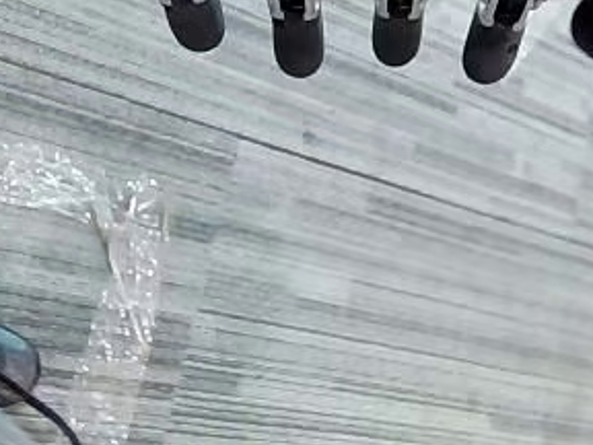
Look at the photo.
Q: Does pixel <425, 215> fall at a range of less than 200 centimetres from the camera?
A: Yes
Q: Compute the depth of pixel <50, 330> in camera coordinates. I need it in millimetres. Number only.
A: 630
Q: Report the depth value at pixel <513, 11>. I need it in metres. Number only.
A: 0.151
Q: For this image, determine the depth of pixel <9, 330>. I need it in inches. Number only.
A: 24.3
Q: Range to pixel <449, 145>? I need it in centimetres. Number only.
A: 77.5
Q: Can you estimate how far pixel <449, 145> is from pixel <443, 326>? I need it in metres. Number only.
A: 0.230
